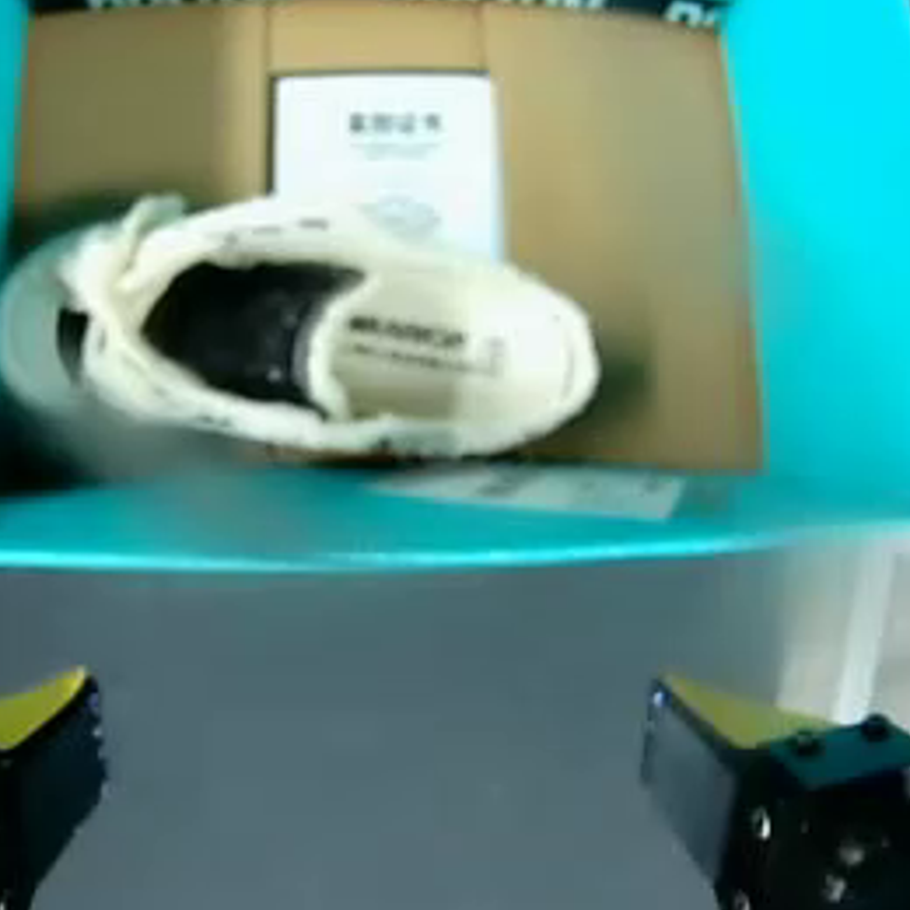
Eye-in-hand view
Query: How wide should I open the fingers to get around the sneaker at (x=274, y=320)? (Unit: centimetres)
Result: Roughly 8.3 cm.
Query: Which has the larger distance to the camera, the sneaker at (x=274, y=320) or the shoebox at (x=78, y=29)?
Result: The shoebox.
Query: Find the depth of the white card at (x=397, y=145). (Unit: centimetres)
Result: Roughly 34.6 cm.
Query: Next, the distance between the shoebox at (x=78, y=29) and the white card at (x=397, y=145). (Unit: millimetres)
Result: Roughly 189 mm.
